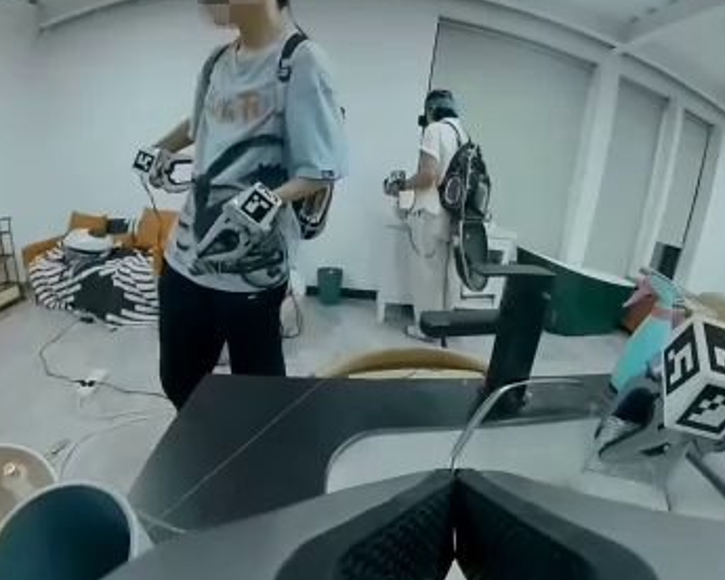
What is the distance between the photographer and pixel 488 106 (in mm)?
2475

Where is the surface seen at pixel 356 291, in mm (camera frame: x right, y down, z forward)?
(-60, 9, 2935)

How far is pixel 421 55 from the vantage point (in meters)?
2.32

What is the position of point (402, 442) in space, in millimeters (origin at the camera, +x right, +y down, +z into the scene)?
(39, 171, 333)

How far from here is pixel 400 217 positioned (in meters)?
2.25

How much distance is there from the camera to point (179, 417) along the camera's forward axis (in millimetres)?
354

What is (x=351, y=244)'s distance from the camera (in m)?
2.80

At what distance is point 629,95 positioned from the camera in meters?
2.20

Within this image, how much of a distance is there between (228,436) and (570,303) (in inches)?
104.23

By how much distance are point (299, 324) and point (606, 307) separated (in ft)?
8.44

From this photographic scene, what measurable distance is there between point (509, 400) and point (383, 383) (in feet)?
0.58

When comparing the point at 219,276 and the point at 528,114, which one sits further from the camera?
the point at 528,114

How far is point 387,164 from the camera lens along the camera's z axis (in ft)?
8.52

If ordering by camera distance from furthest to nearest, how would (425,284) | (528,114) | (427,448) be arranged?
(528,114) > (425,284) > (427,448)

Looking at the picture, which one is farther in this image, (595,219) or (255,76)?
(595,219)

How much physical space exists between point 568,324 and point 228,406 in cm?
271.3

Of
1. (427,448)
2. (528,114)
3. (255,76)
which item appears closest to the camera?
(427,448)

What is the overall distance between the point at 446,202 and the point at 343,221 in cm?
116.1

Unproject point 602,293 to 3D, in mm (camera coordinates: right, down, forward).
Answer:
(1980, 3, 2162)

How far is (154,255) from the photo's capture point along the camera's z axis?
2.31m

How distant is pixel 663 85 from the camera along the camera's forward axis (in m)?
2.01

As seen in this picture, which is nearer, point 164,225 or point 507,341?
point 507,341

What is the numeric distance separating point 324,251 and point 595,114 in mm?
2823
